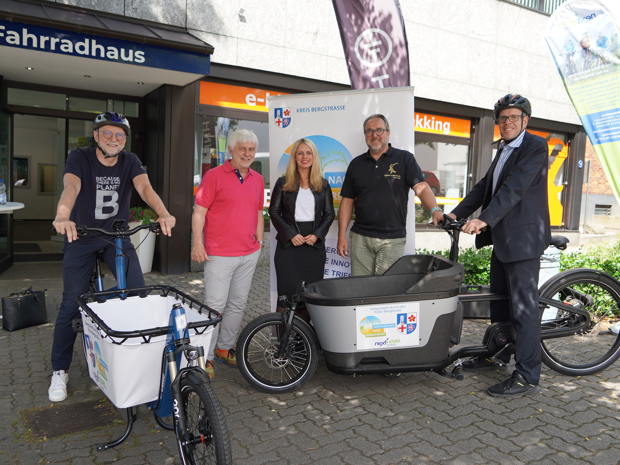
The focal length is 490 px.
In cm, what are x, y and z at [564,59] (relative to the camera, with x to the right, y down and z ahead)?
(269, -183, 525)

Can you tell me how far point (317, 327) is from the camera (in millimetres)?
3427

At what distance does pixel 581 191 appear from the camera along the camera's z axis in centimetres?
1272

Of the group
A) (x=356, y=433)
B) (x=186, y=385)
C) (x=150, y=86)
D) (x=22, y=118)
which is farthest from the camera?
(x=22, y=118)

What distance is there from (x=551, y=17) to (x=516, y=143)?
2623mm

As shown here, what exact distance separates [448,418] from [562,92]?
36.3ft

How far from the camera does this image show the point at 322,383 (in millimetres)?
3786

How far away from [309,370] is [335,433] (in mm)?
563

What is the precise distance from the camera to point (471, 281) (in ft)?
19.8

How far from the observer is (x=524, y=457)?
2.81m

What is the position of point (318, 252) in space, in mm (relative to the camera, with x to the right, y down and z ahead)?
(68, 171, 4126)

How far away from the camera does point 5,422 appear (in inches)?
119

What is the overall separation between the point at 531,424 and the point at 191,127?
619 cm

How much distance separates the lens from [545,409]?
343 centimetres

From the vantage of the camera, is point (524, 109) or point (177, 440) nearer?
point (177, 440)

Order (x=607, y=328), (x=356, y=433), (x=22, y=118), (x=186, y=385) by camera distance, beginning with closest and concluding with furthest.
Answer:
(x=186, y=385), (x=356, y=433), (x=607, y=328), (x=22, y=118)

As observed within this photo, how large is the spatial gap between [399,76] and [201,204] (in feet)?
8.49

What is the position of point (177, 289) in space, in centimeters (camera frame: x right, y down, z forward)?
(-75, 32, 278)

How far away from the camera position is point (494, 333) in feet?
12.3

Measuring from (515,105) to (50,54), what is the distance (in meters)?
5.31

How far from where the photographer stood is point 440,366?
3466 millimetres

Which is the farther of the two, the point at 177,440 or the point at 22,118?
the point at 22,118

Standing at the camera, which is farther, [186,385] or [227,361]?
[227,361]
